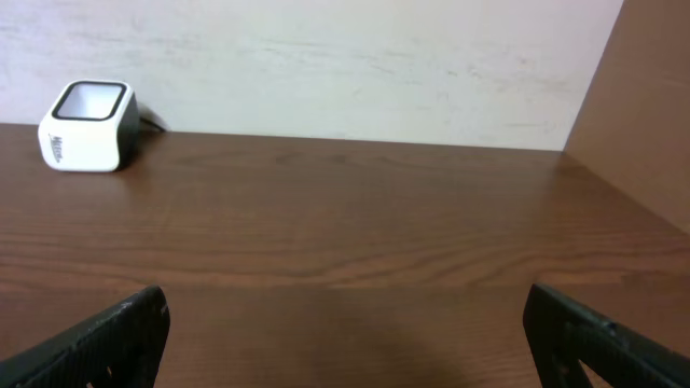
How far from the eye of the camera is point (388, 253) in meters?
0.352

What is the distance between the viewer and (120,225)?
35.6 cm

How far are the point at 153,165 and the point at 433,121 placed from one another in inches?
17.03

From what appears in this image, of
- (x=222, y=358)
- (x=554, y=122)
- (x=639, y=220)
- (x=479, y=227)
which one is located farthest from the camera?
(x=554, y=122)

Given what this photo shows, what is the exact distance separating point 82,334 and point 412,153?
0.535 meters

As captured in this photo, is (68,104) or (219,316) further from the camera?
(68,104)

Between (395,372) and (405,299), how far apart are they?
0.228 ft

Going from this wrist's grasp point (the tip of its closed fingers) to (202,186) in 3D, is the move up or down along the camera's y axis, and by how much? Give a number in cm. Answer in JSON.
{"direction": "up", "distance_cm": 4.2}

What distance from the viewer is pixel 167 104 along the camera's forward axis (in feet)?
1.761

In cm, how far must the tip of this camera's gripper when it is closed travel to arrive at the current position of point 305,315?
19.7

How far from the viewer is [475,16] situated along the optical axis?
51.4 cm

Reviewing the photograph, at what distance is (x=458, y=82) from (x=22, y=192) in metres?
0.600

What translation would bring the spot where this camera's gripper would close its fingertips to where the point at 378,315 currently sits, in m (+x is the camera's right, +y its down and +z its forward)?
(0.030, 0.065, 0.190)

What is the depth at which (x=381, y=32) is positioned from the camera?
20.20 inches

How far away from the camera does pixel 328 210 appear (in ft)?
1.339

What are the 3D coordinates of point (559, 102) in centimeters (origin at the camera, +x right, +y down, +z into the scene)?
(37.0, -15.3, 59.1)

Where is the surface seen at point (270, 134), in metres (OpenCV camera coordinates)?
(-0.118, -0.096, 0.576)

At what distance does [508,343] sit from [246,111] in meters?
0.469

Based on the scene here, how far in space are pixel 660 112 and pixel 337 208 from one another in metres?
0.459

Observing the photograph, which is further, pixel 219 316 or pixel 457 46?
pixel 457 46

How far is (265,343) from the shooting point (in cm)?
25.5

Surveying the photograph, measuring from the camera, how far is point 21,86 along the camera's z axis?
505mm

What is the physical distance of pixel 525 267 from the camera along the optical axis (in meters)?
0.350

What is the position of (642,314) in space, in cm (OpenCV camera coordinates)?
(26.7, 10.8, 30.8)

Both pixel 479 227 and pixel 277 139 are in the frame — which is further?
pixel 277 139

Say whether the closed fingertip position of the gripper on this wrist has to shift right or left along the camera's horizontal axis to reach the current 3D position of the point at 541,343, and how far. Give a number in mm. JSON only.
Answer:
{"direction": "right", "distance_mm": 50}

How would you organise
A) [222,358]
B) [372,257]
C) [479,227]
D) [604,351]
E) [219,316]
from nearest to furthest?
1. [604,351]
2. [222,358]
3. [219,316]
4. [372,257]
5. [479,227]
